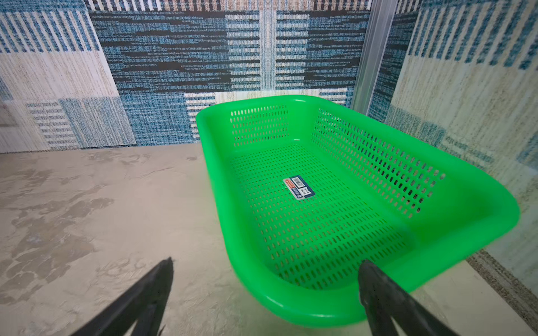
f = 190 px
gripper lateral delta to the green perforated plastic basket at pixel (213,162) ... Left: 5.4 cm.
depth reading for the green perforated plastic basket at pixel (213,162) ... 20.4 cm.
